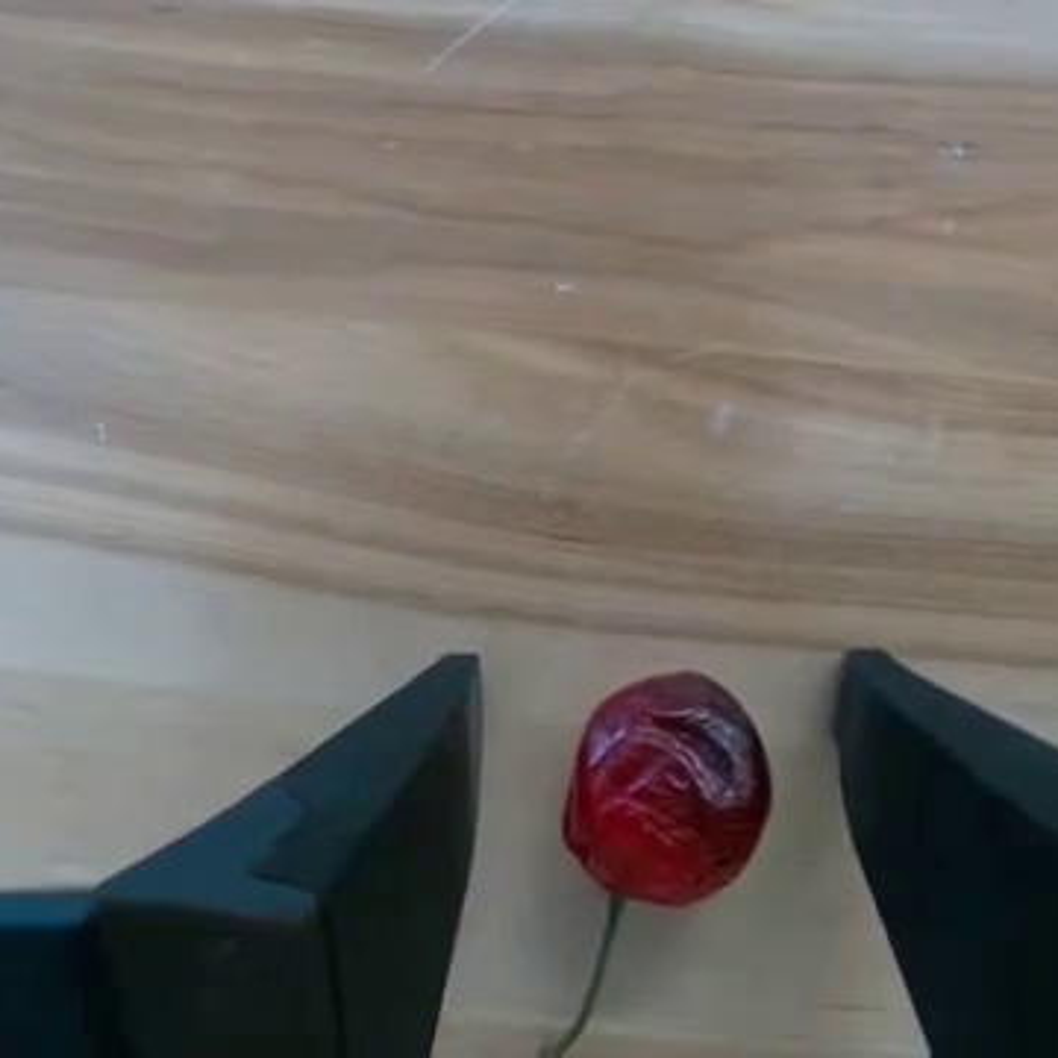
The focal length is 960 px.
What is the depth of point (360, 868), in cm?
6.4
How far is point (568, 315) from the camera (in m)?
0.101
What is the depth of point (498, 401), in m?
0.103
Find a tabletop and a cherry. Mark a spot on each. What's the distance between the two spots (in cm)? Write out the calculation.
Tabletop: pixel (501, 354), depth ≈ 10.2 cm
Cherry: pixel (668, 789), depth ≈ 9.6 cm
Difference in the image plane ≈ 4.8 cm
Depth difference = 10.2 - 9.6 = 0.6 cm
Total distance = √(difference in the image plane² + depth difference²) = √(4.8² + 0.6²) = 4.8 cm
